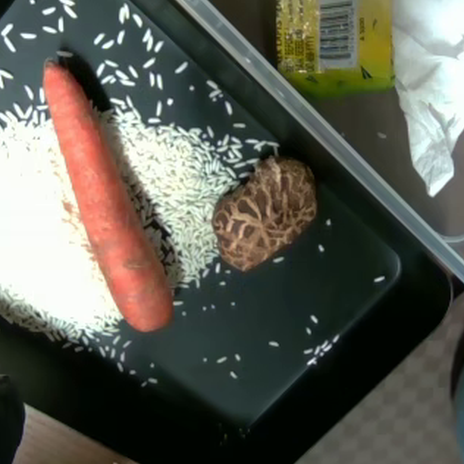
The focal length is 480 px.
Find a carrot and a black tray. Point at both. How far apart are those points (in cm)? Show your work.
Carrot: at (132, 270), depth ≈ 23.0 cm
Black tray: at (218, 429), depth ≈ 30.9 cm
Gap in the image plane ≈ 11.6 cm
Depth gap = 30.9 - 23.0 = 7.9 cm
Distance = √(gap in the image plane² + depth gap²) = √(11.6² + 7.9²) = 14.0 cm
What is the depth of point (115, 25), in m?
0.22
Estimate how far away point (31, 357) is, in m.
0.26
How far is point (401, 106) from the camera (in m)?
0.26
